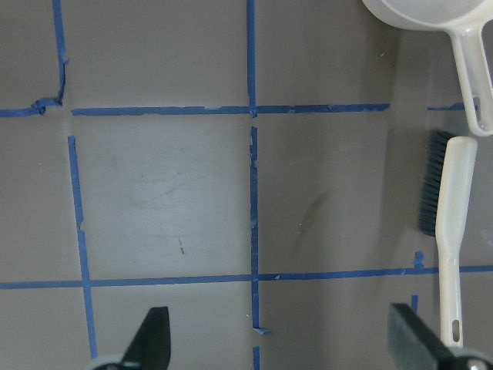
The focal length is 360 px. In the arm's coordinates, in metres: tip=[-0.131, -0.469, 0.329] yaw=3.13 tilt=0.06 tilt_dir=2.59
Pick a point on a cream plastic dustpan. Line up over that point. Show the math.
Cream plastic dustpan: at (463, 18)
Spot straight below the gripper: (246, 192)
Offset right in the picture ≈ 0.265 m
Offset up in the picture ≈ 0.213 m
Picture right, in the arm's axes = (cos(yaw), sin(yaw)) = (cos(3.13), sin(3.13)) = (-1.000, 0.012)
Picture up, in the arm's axes = (-sin(yaw), cos(yaw)) = (-0.012, -1.000)
Move = offset right × picture right + offset up × picture up = 0.265 × (-1.000, 0.012) + 0.213 × (-0.012, -1.000) = (-0.268, -0.210) m
Goal = tip + move = (-0.131, -0.469) + (-0.268, -0.210) = (-0.399, -0.679) m
Distance to move = √((-0.268)² + (-0.210)²) = 0.340 m
Lined up already (within 0.02 m)? 0.340 ≥ 0.02, so no
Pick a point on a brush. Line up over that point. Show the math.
Brush: at (445, 193)
Spot straight below the gripper: (246, 192)
Offset right in the picture ≈ 0.250 m
Offset up in the picture ≈ 0.002 m
Picture right, in the arm's axes = (cos(yaw), sin(yaw)) = (cos(3.13), sin(3.13)) = (-1.000, 0.012)
Picture up, in the arm's axes = (-sin(yaw), cos(yaw)) = (-0.012, -1.000)
Move = offset right × picture right + offset up × picture up = 0.250 × (-1.000, 0.012) + 0.002 × (-0.012, -1.000) = (-0.250, 0.001) m
Goal = tip + move = (-0.131, -0.469) + (-0.250, 0.001) = (-0.381, -0.468) m
Distance to move = √((-0.250)² + 0.001²) = 0.250 m
Lined up already (within 0.02 m)? 0.250 ≥ 0.02, so no
